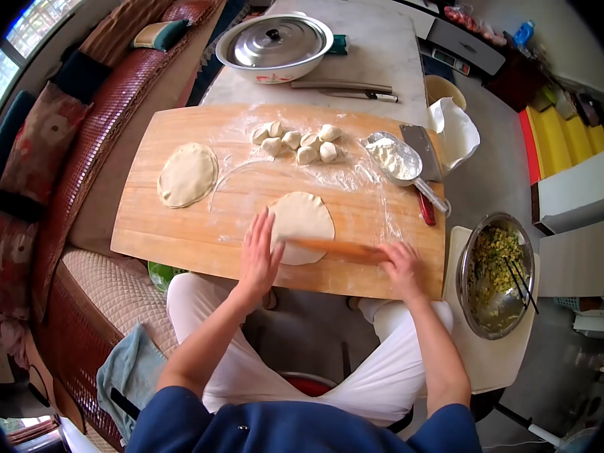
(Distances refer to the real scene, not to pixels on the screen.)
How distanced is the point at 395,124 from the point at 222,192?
0.519m

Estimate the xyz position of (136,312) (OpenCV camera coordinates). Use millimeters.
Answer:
(-532, 267, 566)

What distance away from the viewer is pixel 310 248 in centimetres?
45.3

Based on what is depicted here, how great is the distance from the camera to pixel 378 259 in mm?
466

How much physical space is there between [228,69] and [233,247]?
664 mm

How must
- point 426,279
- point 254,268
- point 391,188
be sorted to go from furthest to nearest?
1. point 391,188
2. point 426,279
3. point 254,268

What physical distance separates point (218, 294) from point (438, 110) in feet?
2.839

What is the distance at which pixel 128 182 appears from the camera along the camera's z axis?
1.904 feet

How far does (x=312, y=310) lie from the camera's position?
908mm

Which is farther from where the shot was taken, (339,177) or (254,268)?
(339,177)

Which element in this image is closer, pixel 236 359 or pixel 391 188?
pixel 236 359

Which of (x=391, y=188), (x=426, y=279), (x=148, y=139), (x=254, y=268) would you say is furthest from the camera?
(x=148, y=139)

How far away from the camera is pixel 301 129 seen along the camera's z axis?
596 mm

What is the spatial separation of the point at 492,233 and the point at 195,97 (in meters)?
1.373

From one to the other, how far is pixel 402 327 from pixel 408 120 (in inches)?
23.20

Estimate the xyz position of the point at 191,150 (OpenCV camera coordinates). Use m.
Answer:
(-0.309, -0.215, 0.576)

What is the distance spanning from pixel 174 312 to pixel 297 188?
0.409 m

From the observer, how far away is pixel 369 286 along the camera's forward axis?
49.6cm

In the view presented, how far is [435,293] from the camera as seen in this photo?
0.490m

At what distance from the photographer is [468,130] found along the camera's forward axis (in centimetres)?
61.3

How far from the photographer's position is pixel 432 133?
1.928 feet

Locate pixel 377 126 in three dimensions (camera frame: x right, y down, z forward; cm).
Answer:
(21.4, -28.7, 59.2)
